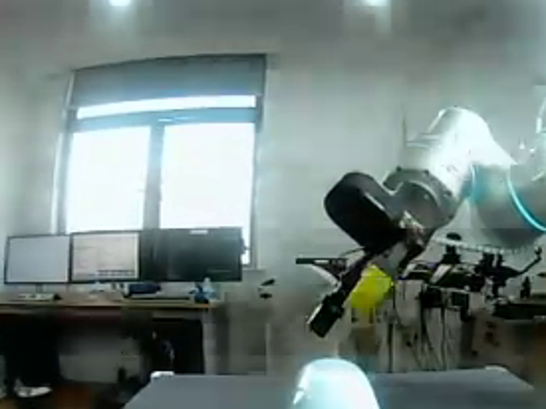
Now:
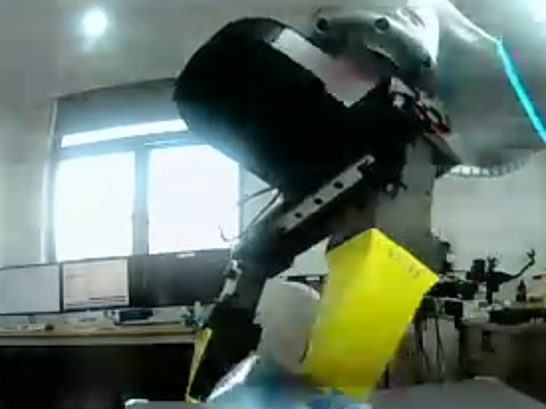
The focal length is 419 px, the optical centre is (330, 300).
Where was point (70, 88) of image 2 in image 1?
[89, 60]
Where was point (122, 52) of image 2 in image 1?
[143, 28]
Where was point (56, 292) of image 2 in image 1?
[65, 263]
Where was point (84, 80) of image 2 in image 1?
[104, 53]
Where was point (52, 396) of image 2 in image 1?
[59, 365]
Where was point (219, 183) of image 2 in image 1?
[234, 162]
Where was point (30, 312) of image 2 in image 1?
[38, 282]
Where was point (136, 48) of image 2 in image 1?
[158, 25]
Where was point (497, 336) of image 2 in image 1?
[501, 330]
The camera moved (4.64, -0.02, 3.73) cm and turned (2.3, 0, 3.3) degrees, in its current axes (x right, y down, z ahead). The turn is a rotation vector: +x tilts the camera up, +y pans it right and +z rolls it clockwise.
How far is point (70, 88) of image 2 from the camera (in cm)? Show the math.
Same point in image 1: (89, 60)
Lens distortion: too large to triangulate
Depth by eye ≈ 236.1 cm
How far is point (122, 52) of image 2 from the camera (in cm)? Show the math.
Same point in image 1: (143, 28)
Lens distortion: too large to triangulate
Depth by eye ≈ 211.5 cm
